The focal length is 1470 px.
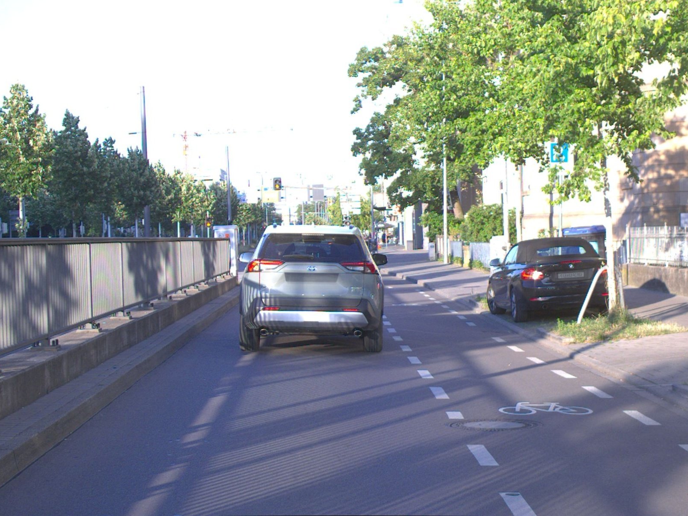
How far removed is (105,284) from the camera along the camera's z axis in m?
16.0

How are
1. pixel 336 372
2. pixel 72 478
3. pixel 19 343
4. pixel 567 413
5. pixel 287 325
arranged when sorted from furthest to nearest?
pixel 287 325 → pixel 336 372 → pixel 567 413 → pixel 19 343 → pixel 72 478

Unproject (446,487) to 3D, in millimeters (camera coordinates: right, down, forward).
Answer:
(618, 1378, 8922)

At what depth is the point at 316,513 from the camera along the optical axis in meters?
7.99

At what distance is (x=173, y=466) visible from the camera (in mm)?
9626

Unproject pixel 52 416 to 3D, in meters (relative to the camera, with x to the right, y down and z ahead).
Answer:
(-2.17, 1.17, 10.94)

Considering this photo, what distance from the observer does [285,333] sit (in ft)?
59.7

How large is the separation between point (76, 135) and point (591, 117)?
39479 mm

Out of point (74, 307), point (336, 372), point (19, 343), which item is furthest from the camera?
point (336, 372)

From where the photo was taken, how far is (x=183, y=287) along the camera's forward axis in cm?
2408

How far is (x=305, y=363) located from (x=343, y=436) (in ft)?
20.7

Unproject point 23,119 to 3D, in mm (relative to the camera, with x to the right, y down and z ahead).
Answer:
(-10310, -4440, 47411)

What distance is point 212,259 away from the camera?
2968 cm

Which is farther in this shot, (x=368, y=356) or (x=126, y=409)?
(x=368, y=356)

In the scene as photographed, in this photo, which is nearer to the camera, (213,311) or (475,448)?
(475,448)

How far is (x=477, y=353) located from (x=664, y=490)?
1037cm

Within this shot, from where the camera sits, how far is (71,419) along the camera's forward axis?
10.8 m

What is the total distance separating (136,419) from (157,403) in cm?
104

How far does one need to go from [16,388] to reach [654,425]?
495 centimetres

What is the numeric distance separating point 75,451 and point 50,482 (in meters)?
1.30

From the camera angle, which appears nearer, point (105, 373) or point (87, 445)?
point (87, 445)

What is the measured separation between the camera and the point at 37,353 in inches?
518

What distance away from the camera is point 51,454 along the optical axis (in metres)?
9.93
